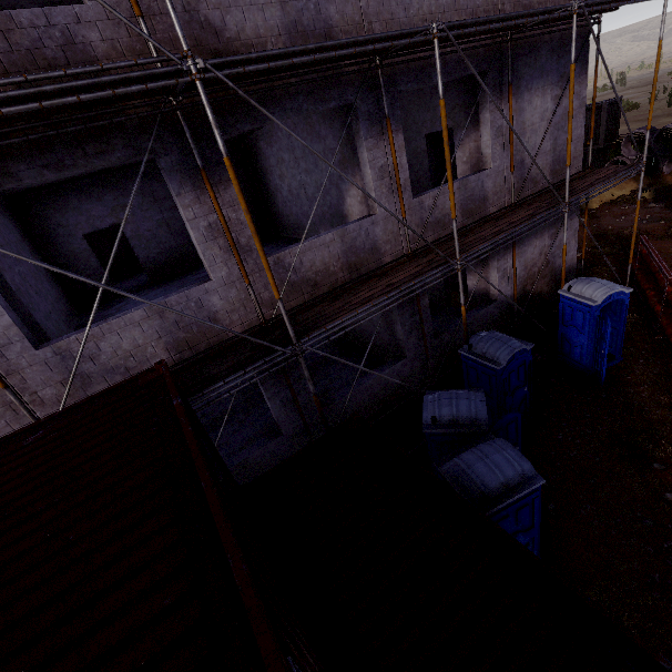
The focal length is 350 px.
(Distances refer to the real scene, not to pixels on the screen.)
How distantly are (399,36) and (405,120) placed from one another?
675 cm

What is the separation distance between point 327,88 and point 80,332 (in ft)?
20.5

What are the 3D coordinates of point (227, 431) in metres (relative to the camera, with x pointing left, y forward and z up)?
(3.31, 10.90, -2.95)

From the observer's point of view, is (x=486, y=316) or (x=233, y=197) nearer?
(x=233, y=197)

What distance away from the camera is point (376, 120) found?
7557 mm

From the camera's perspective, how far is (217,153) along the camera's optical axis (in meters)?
6.21

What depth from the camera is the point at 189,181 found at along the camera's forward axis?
6.11m

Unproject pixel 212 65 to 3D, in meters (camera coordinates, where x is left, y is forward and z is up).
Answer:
(1.58, 4.64, 3.44)

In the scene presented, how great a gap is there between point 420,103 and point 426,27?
6.10 m

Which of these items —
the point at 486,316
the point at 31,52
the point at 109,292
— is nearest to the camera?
the point at 31,52

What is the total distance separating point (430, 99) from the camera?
35.4 feet

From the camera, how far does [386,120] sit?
7.43 meters

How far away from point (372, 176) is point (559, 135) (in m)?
7.16

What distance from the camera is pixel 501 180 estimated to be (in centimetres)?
1001

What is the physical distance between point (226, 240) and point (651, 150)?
30352 millimetres

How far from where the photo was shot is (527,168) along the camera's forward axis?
10423mm

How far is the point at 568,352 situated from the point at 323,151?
29.1 ft

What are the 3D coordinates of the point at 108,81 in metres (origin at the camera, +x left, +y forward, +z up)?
(2.46, 3.94, 2.75)

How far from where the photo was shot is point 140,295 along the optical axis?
472 inches

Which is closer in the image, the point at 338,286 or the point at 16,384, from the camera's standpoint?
the point at 16,384

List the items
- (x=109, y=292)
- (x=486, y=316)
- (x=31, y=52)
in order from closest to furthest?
(x=31, y=52), (x=486, y=316), (x=109, y=292)

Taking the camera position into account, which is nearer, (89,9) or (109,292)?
(89,9)

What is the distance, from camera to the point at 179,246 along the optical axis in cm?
1354
